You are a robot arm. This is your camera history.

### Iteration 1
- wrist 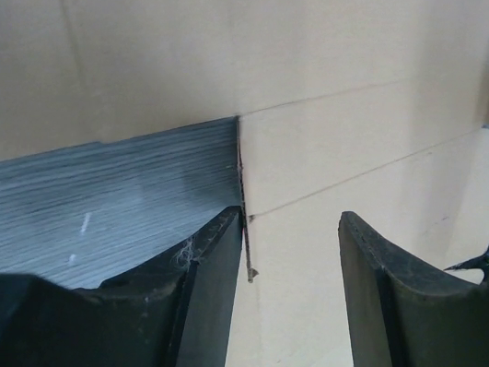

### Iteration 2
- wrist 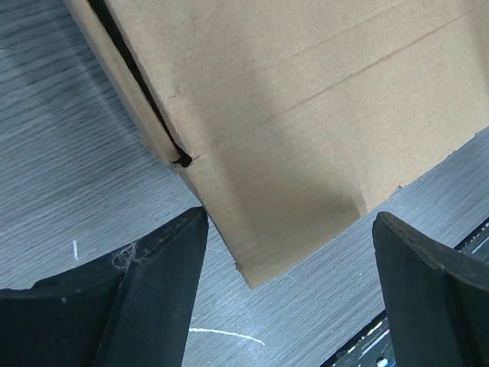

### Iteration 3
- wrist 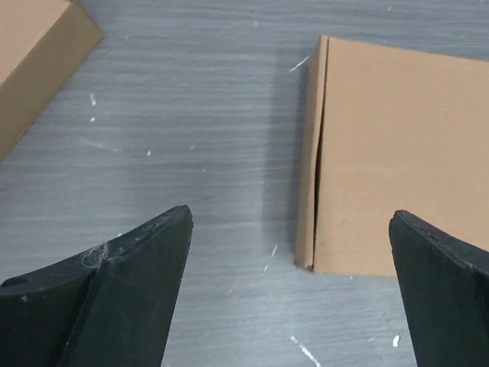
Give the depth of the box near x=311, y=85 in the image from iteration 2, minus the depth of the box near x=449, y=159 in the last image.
-0.153 m.

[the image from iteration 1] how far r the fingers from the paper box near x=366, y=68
0.117 m.

